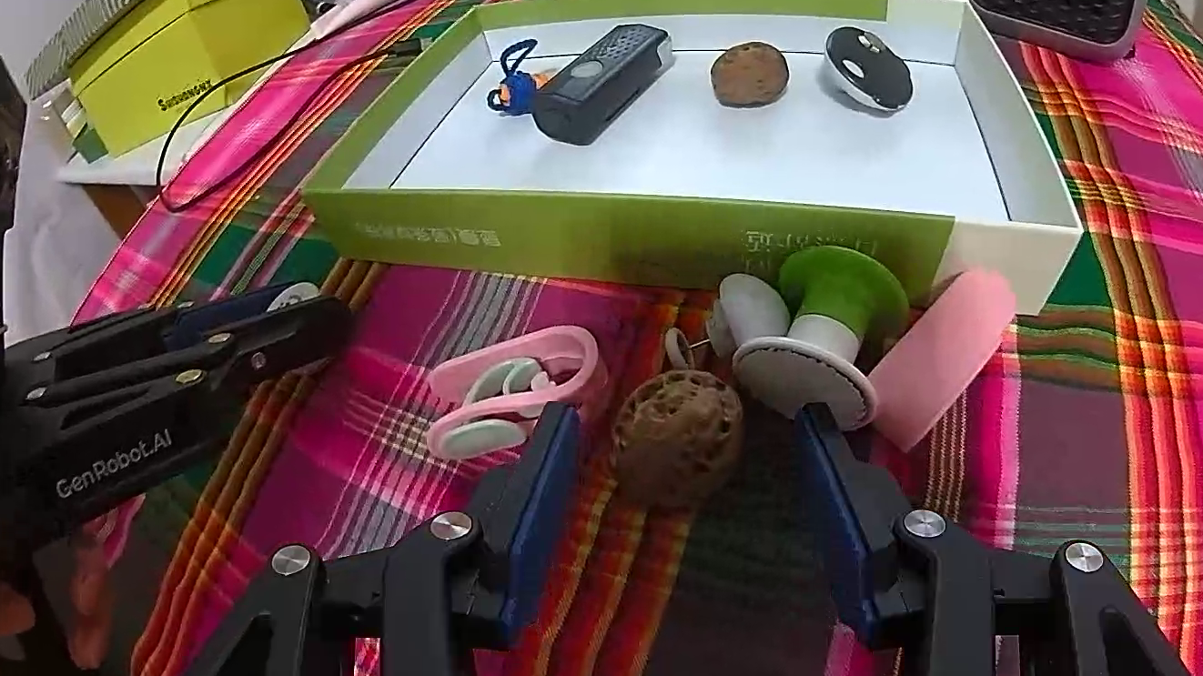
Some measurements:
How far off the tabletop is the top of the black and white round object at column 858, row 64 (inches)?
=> 1.0 inches
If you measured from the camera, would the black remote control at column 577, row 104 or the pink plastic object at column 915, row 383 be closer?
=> the pink plastic object
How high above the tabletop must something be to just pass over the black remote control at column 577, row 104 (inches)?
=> 1.0 inches
